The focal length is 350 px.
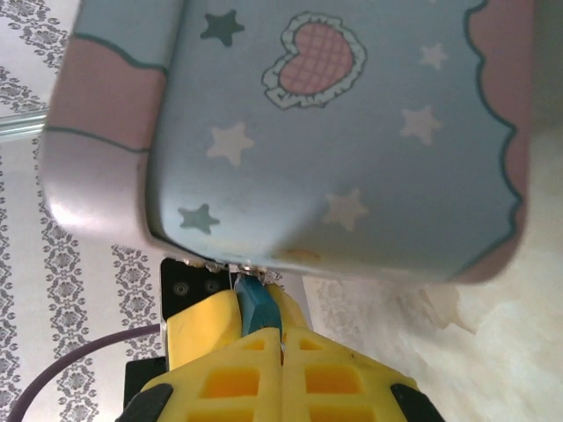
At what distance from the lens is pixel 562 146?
0.089 metres

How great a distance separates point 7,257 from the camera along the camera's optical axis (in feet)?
2.289

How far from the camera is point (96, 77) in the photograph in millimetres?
66

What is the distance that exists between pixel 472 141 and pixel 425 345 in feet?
0.540

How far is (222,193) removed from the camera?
6.7cm

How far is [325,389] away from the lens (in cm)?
7.2

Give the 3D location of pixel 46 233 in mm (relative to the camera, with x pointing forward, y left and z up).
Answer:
(713, 490, -39)

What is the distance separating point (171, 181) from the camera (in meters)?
0.068

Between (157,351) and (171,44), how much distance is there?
2.397 ft

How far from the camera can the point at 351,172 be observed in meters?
0.064

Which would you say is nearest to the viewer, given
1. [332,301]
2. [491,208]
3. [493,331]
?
[491,208]

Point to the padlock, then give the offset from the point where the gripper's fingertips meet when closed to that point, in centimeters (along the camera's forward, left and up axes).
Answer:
(253, 303), offset (1.4, 0.9, 0.8)

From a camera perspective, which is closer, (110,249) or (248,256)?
(248,256)

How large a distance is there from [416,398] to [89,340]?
30.57 inches

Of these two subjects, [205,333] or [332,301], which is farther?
[332,301]

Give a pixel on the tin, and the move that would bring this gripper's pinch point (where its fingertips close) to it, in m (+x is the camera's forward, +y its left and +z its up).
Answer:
(334, 176), offset (-0.028, -0.009, 0.043)

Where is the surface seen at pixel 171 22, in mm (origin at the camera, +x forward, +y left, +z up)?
(66, 21, 37)

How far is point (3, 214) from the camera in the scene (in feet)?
2.337

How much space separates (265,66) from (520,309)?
0.115m
